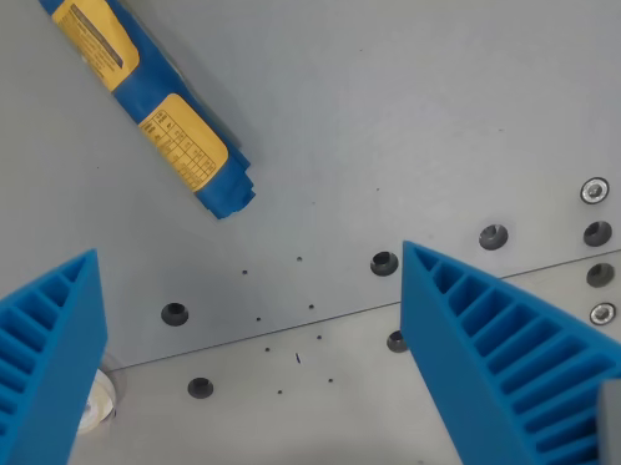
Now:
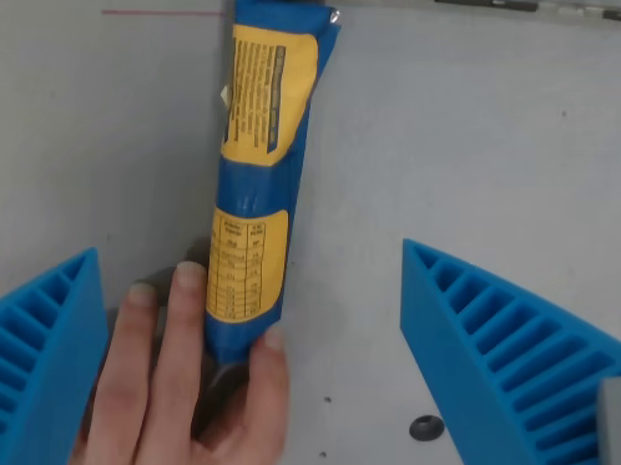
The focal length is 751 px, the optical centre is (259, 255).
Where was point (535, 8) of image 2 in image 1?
out of view
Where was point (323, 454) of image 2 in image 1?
[311, 306]
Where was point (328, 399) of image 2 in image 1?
[299, 258]
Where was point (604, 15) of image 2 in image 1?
out of view
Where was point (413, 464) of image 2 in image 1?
[384, 297]
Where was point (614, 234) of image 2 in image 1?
[463, 63]
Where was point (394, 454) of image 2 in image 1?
[366, 292]
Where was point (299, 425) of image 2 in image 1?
[284, 286]
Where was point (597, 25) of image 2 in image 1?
out of view
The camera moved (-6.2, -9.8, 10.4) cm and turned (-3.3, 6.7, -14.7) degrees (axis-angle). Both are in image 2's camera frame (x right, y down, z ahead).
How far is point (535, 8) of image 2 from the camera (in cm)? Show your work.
In image 1: out of view, so can't triangulate
Estimated depth ≈ 27.4 cm
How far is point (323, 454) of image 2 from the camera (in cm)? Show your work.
In image 1: (311, 306)
Lens distortion: small
With the camera's turn undone = (311, 306) rotated by (3.3, -6.7, 14.7) degrees = (215, 263)
Shift in y = 263 − 454 = -191 px
Pixels from centre = 263 − 255 = 8 px
Depth = (focal length × move down − pixels from centre × move ahead) / shift = (751 × (-9.8) − 8 × 10.4) / (-191) = (-7359.8 − 83.2) / (-191) = -7443 / (-191) = 39.0 cm
